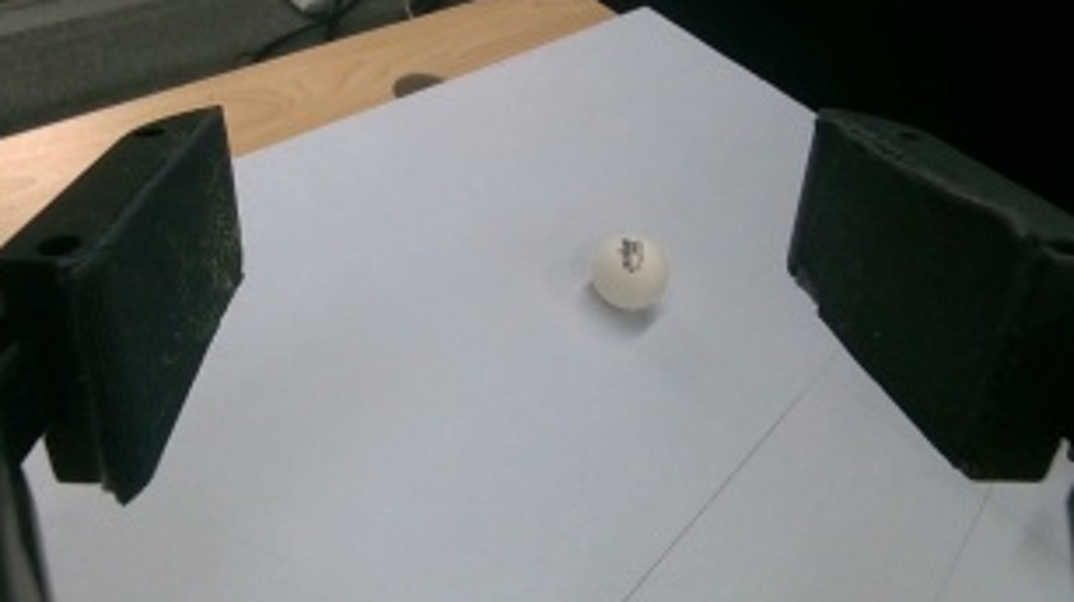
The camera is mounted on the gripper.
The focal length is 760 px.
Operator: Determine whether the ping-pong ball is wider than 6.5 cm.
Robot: no
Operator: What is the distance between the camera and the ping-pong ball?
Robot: around 38.5 cm
